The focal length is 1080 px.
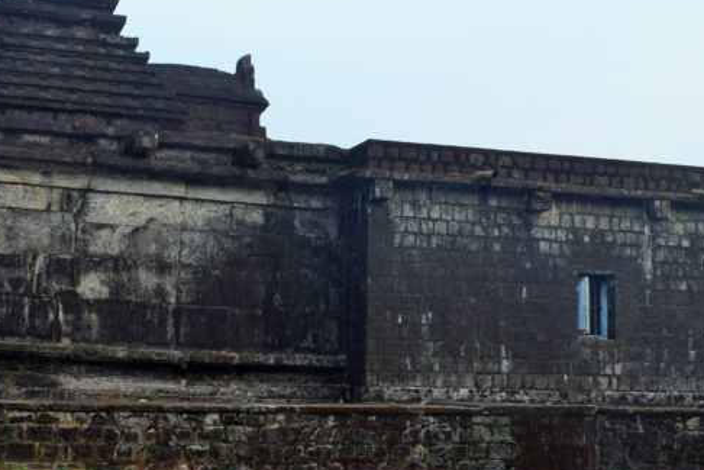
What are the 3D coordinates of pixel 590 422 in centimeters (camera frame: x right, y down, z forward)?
(263, 208, 1204)

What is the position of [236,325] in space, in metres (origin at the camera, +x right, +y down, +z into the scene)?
(-1.67, 1.31, 15.44)

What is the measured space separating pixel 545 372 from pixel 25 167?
808cm

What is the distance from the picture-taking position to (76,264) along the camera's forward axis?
1480 centimetres

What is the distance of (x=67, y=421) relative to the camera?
10.0m

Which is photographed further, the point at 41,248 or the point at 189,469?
the point at 41,248

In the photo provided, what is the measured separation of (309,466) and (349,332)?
5.37 m

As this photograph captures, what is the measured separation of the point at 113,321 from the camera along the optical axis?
14.8m

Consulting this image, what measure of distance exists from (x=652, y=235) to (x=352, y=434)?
8.14 meters

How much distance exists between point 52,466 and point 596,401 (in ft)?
29.6

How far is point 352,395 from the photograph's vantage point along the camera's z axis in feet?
50.7

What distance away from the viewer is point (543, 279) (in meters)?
16.4

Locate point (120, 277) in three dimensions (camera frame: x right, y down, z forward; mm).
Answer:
(-3253, 600, 14973)

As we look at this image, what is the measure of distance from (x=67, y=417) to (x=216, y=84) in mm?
8816

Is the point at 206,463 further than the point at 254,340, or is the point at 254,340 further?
the point at 254,340

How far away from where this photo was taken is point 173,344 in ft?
49.5

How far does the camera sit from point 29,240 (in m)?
14.6

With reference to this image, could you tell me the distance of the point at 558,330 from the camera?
1632 centimetres

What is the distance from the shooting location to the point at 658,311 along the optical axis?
55.7 ft

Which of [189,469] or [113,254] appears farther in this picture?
[113,254]

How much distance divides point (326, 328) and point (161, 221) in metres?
2.92
